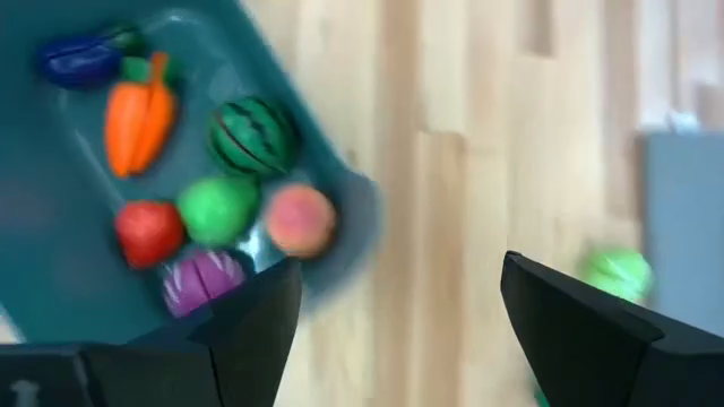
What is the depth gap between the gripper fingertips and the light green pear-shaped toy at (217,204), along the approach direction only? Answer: 0.142 meters
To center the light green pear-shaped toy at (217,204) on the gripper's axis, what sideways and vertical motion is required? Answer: Left by 0.113 meters and down by 0.029 meters
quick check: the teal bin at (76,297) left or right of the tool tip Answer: Left
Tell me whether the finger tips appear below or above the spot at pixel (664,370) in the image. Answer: Above
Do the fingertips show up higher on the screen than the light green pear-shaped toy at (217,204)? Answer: No
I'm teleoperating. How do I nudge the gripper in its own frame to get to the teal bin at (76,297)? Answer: Left by 0.178 meters, down by 0.066 meters and forward by 0.082 meters
